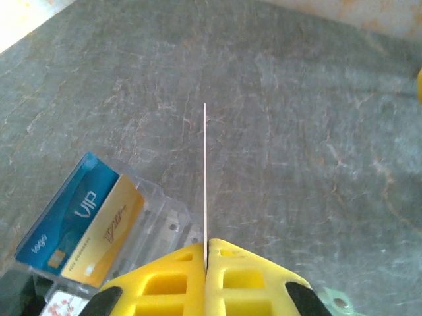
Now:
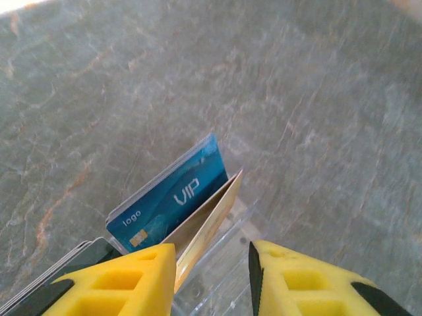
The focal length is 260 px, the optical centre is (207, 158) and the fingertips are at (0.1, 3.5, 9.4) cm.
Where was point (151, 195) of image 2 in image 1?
[50, 219]
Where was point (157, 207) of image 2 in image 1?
[62, 226]
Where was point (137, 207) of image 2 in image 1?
[40, 234]
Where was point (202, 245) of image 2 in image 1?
[111, 245]
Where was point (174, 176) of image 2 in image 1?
[65, 196]
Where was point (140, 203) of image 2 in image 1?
[41, 229]
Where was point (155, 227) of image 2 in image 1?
[70, 244]
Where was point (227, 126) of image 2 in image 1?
[132, 143]
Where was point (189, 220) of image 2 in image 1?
[90, 228]
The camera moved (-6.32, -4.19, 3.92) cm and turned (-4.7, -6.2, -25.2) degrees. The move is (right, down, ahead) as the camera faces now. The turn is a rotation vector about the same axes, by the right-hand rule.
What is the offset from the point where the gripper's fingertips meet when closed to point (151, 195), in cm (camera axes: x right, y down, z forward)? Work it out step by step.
Match in image 1: (50, 219)
Lens distortion: small
Corrected for the turn = (50, 219) rotated by (4.7, 6.2, 25.2) degrees = (80, 133)
Parallax in x = 80 - 151 = -71 px
Pixels from centre = 80 - 207 = -127 px
Depth = (focal length * move right - pixels from centre * move ahead) / parallax = (260 * (-6.32) - (-127) * 3.92) / (-71) = (-1643.2 - (-497.84)) / (-71) = -1145.36 / (-71) = 16.1 cm
Right of the camera = (x - centre x) * depth / focal length = (151 - 207) * 16.1 / 260 = -3.5 cm
Down from the camera = (y - centre y) * depth / focal length = (195 - 158) * 16.1 / 260 = 2.3 cm
Offset = (right, down, depth) - fingertips = (-3.5, 2.3, 16.1) - (0.1, 3.5, 9.4) = (-3.6, -1.2, 6.7) cm
Would closing now pinch that exact spot? no
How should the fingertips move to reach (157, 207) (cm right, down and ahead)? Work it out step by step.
Match in image 1: (62, 226)
Lens distortion: small
Corrected for the turn = (62, 226) rotated by (4.7, 6.2, 25.2) degrees = (88, 144)
Parallax in x = 88 - 157 = -69 px
Pixels from centre = 88 - 207 = -119 px
Depth = (focal length * move right - pixels from centre * move ahead) / parallax = (260 * (-6.32) - (-119) * 3.92) / (-69) = (-1643.2 - (-466.48)) / (-69) = -1176.72 / (-69) = 17.1 cm
Right of the camera = (x - centre x) * depth / focal length = (157 - 207) * 17.1 / 260 = -3.3 cm
Down from the camera = (y - centre y) * depth / focal length = (207 - 158) * 17.1 / 260 = 3.2 cm
Offset = (right, down, depth) - fingertips = (-3.3, 3.2, 17.1) - (0.1, 3.5, 9.4) = (-3.4, -0.3, 7.7) cm
Would closing now pinch that exact spot? no
